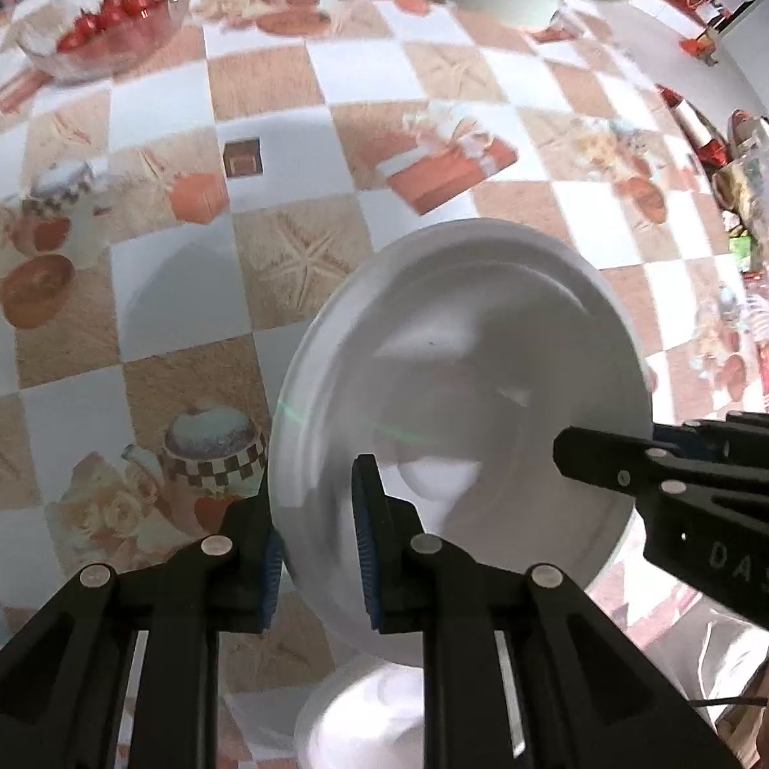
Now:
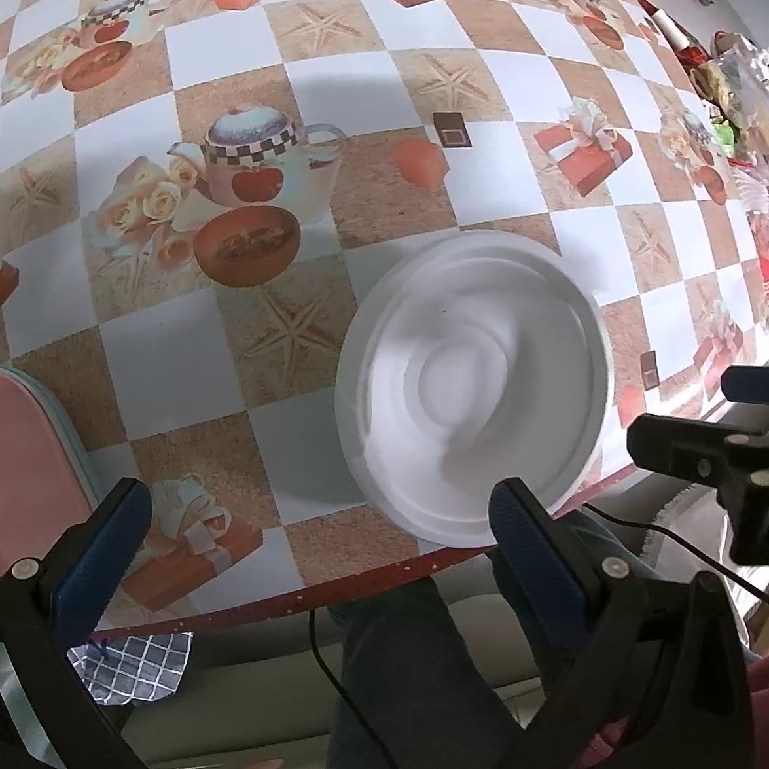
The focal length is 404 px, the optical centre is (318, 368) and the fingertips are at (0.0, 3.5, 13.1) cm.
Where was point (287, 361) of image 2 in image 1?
[256, 668]
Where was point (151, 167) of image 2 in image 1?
[107, 470]
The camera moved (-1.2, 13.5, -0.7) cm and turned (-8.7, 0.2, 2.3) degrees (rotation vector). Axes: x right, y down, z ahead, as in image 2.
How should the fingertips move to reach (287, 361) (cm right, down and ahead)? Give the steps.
Match in image 1: (256, 668)
Lens distortion: too large to triangulate
Estimated depth ≈ 19.6 cm
Right of the camera = (x - centre x) · depth / focal length = (287 - 318) · 19.6 / 404 = -1.5 cm
Down from the camera = (y - centre y) · depth / focal length = (361 - 368) · 19.6 / 404 = -0.3 cm
Offset = (right, down, depth) - fingertips = (-1.5, -0.3, 19.6) - (0.0, 3.5, 13.1) = (-1.5, -3.8, 6.5) cm
Would the fingertips close on that exact spot? no
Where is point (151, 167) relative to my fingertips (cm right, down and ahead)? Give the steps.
Match in image 1: (107, 470)
Lens distortion: too large to triangulate
Estimated depth ≈ 18.5 cm
Right of the camera ≈ -9.0 cm
Down from the camera ≈ -10.8 cm
Offset = (right, down, depth) - fingertips = (-9.0, -10.8, 18.5) - (0.0, 3.5, 13.1) = (-9.0, -14.3, 5.4) cm
Would the fingertips close on that exact spot? no
